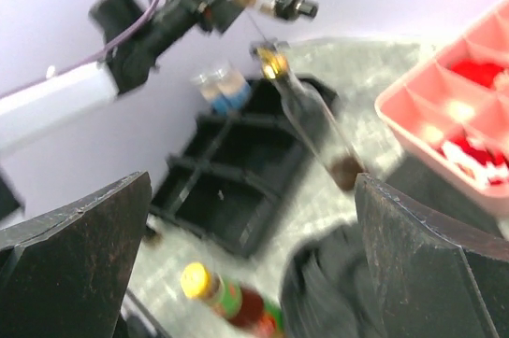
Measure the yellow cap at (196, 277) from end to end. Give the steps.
Physical size ≈ 3.8 cm
Opposite edges: (196, 262), (196, 298)
Size in pixels = 298 - 262 = 36 px
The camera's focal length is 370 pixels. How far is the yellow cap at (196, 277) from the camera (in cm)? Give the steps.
Depth = focal length × physical size / size in pixels = 370 × 3.8 / 36 = 39.1 cm
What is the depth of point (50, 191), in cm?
74.4
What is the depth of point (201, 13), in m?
0.57
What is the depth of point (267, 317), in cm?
45.8
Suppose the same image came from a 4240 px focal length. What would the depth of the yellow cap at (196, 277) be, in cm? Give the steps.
Depth = focal length × physical size / size in pixels = 4240 × 3.8 / 36 = 447.6 cm
